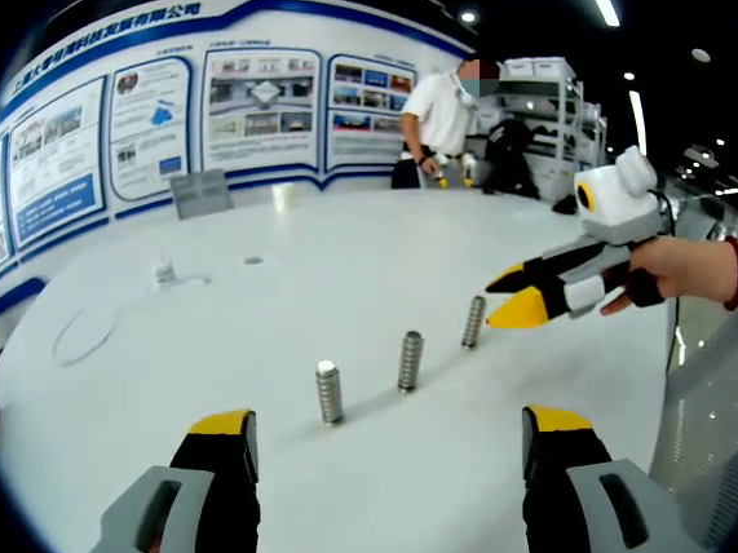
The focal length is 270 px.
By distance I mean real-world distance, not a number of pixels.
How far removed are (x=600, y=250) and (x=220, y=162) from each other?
2218mm

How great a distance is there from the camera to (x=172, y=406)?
180 millimetres

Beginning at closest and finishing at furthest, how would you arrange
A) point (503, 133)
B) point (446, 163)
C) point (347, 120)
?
1. point (446, 163)
2. point (503, 133)
3. point (347, 120)

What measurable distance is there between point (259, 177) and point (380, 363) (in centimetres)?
212.1

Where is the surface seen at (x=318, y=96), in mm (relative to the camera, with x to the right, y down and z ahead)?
(-439, -1499, 1904)

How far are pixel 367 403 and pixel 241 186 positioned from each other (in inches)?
84.21

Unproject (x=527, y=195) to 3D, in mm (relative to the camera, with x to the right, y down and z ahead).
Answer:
(1355, -708, 2004)

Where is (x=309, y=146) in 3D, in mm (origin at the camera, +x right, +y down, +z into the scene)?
(-506, -1084, 2077)

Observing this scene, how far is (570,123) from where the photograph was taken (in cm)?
212.1

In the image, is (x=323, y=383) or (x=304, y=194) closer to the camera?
(x=323, y=383)

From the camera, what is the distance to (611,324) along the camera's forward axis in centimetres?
28.2

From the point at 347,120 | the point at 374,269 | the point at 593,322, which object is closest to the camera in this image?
the point at 593,322

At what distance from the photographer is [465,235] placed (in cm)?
63.4

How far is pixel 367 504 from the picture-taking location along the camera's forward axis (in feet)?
0.417

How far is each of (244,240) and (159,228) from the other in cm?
51.5

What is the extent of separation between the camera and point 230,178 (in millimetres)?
1837

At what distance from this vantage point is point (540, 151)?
2.850 metres

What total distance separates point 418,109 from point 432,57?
1.796m

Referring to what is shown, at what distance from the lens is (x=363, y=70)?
1.975 m

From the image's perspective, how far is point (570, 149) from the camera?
178.2 cm

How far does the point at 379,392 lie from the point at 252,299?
0.227m

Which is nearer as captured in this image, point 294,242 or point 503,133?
point 294,242

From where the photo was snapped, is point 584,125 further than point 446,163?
Yes
